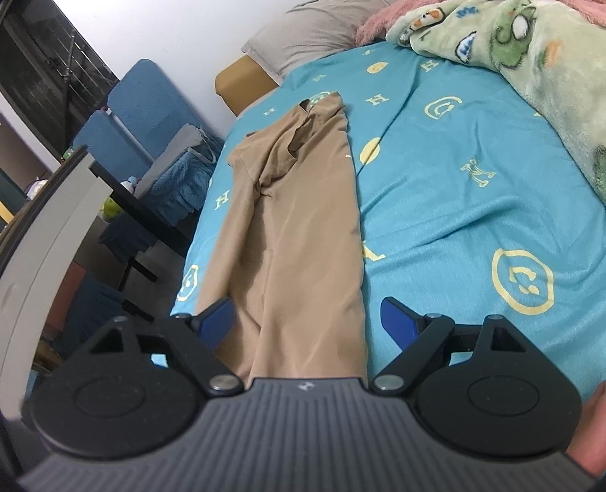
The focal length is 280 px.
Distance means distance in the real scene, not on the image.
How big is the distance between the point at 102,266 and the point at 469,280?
77.79 inches

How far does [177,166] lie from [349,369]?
3.476 ft

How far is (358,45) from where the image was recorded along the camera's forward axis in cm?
87.5

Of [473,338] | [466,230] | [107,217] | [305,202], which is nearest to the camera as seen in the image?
[473,338]

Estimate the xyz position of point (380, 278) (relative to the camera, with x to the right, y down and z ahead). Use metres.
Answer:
(0.072, 0.043, 0.274)

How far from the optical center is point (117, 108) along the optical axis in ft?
3.707

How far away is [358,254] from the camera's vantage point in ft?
0.964

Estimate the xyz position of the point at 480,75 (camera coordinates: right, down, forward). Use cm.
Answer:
(34.2, -31.8, 41.7)

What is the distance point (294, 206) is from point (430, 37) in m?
0.542

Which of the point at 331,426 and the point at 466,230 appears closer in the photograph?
the point at 331,426

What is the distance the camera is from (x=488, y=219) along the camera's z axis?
0.248m

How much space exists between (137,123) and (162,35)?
49.0cm

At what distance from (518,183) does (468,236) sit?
112 mm

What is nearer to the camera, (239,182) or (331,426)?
(331,426)

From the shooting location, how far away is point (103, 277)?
1478mm

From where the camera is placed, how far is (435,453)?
0.035m

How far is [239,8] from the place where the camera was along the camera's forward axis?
0.916 m

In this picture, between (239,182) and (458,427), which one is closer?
(458,427)

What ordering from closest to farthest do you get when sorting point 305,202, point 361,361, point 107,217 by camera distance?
point 361,361, point 305,202, point 107,217

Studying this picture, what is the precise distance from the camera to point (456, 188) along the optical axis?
29.9cm

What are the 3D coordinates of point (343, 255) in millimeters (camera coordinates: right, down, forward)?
(38, 22, 302)

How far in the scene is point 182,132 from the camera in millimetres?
1204

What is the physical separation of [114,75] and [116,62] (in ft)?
0.269
